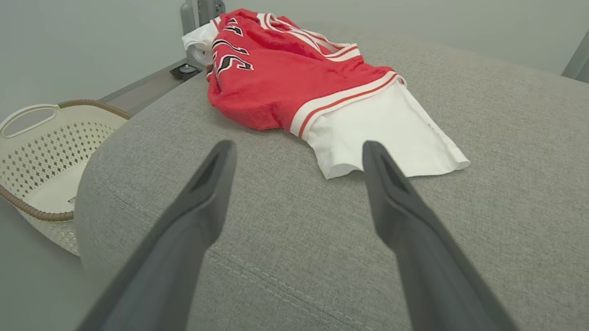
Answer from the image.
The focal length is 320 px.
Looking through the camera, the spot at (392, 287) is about 20.0 cm away.
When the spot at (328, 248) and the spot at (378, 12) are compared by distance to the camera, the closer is the spot at (328, 248).
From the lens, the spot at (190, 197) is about 8.3 cm away.
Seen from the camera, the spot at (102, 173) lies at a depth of 26.7 cm.
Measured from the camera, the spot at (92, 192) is 26.7 cm away.
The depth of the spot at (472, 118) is 31.4 cm.
